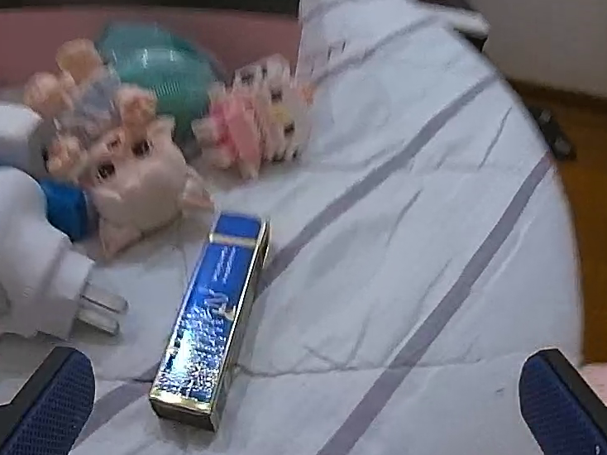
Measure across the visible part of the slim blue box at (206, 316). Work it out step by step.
Real size ≈ 2.1 cm
Edges: (180, 309), (243, 327)
Size in pixels = √((243 − 180)² + (327 − 309)²) = 66 px
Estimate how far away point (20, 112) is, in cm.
17.9
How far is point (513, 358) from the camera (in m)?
0.172
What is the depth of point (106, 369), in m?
0.150
